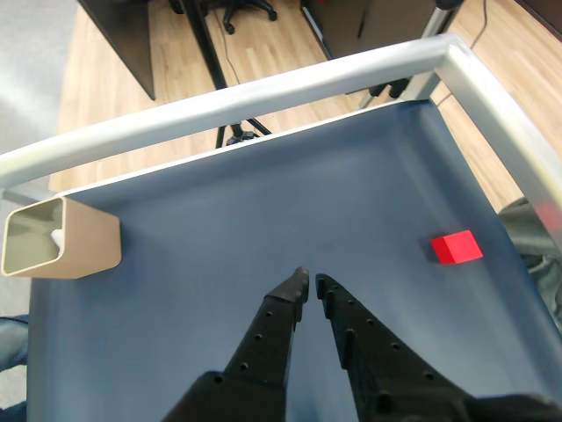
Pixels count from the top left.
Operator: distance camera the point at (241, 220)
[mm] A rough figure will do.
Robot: Approximately 275 millimetres.
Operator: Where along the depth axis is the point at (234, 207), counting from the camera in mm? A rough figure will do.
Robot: I'd estimate 279 millimetres.
